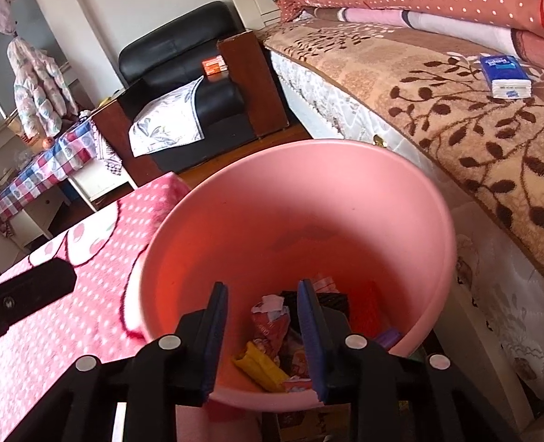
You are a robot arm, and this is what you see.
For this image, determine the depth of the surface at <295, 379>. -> ~27.2 centimetres
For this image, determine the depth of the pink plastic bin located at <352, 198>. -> ~27.2 centimetres
